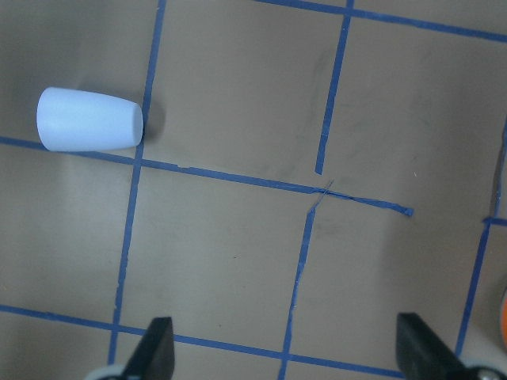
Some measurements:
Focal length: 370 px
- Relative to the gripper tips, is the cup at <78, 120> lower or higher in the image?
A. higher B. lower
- A
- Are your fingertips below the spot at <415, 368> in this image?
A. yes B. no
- B
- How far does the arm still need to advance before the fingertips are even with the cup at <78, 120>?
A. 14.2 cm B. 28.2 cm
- B
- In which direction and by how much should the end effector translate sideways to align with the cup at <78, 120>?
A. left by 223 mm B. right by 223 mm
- A
